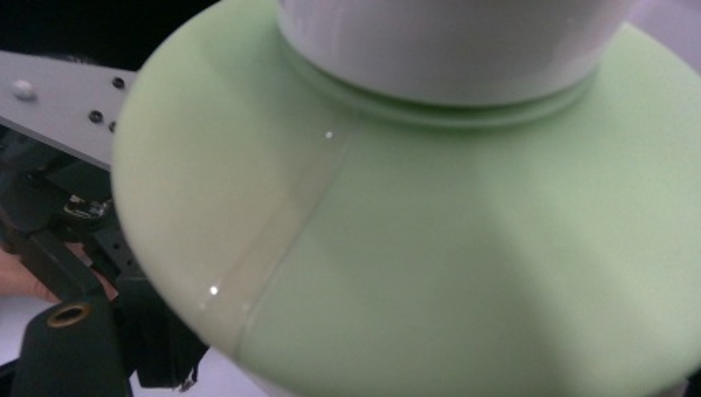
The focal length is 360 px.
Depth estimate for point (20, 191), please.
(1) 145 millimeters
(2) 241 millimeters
(1) 145 millimeters
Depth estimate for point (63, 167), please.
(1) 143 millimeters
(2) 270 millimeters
(1) 143 millimeters
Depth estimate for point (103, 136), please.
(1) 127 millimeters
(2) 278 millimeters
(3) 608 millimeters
(1) 127 millimeters
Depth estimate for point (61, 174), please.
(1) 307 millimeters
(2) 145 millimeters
(2) 145 millimeters
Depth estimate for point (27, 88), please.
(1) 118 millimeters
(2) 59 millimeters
(1) 118 millimeters
